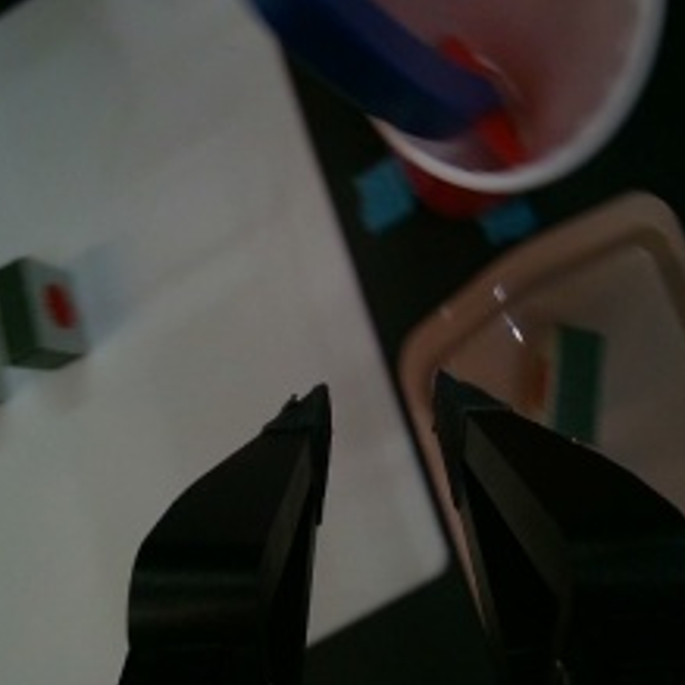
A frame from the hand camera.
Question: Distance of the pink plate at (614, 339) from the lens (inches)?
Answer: 9 in

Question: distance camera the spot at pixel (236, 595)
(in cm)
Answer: 7 cm

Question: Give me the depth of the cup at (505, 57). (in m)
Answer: 0.23 m

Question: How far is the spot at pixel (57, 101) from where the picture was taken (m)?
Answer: 0.29 m

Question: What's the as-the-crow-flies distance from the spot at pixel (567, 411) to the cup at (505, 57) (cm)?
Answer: 13 cm

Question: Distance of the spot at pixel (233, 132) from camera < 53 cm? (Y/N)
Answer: Y

